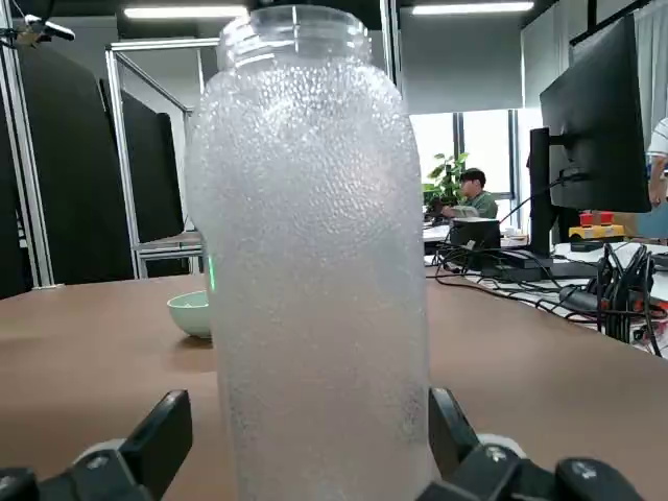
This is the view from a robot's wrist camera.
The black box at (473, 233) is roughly 79 millimetres across.
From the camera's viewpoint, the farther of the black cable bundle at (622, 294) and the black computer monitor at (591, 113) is the black computer monitor.
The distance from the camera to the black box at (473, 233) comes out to 1022 millimetres.
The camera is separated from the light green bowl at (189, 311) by 562 millimetres.
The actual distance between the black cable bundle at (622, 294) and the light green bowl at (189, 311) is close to 575 millimetres.
